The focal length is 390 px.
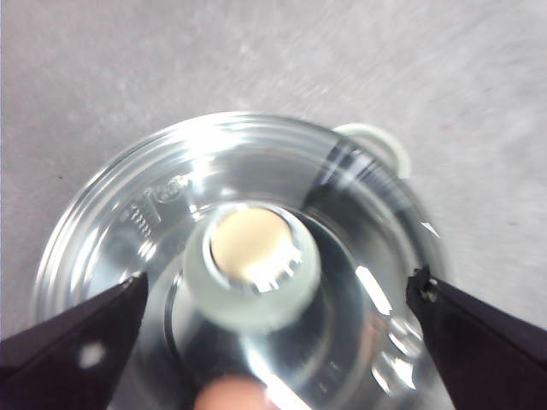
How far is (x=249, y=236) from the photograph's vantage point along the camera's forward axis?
191 millimetres

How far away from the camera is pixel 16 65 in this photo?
47.9 cm

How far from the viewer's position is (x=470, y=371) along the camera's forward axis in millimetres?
100

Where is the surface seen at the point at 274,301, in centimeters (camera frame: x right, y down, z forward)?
(-0.3, 5.0, 20.2)

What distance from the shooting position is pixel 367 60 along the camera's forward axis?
20.28 inches

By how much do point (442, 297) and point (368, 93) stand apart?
0.420m

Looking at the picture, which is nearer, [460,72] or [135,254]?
[135,254]

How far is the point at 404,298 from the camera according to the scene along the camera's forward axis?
0.259 meters

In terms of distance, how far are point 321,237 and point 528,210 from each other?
269 millimetres

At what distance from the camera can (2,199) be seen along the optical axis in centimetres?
40.4

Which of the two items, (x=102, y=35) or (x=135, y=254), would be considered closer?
(x=135, y=254)

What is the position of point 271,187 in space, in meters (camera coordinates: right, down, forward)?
(-0.007, -0.014, 0.307)

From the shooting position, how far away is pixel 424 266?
257 mm

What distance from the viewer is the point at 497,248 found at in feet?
1.348

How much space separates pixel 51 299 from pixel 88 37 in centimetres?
39.8

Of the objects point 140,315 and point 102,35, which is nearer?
point 140,315

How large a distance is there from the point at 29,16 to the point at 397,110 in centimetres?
49.8

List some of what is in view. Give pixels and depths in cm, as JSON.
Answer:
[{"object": "knob", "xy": [251, 269], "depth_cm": 18.4}]
